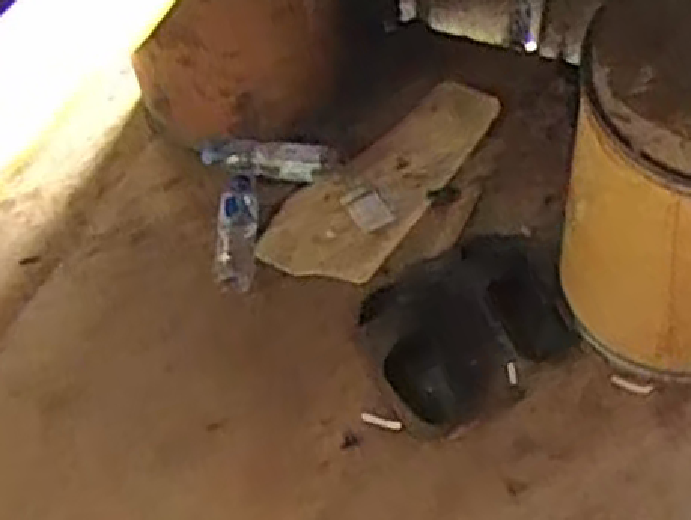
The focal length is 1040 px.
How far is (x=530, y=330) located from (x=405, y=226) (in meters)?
0.279

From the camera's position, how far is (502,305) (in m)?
1.515

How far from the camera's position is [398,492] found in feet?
4.597

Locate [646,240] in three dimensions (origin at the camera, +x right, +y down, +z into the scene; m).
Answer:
(0.407, -0.026, 1.388)

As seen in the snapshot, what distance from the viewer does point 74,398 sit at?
155.4 centimetres

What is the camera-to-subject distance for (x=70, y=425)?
1527mm

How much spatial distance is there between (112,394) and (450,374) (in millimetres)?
500

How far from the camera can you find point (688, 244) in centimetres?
120.7

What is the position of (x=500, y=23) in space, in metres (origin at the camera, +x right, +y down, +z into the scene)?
(0.290, -0.441, 1.914)

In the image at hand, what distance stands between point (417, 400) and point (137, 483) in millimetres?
398

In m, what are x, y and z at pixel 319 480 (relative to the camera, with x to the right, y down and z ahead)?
(-0.034, 0.297, 1.425)

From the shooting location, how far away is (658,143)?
3.790 feet

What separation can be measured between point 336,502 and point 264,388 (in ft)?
0.662

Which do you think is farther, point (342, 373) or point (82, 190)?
point (82, 190)

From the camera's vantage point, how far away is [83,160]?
1.672 meters

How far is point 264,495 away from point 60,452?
0.307m

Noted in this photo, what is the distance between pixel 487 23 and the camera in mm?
1908

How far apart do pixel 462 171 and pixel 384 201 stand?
5.65 inches

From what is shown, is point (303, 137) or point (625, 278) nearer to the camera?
point (625, 278)

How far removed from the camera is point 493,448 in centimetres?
142.7
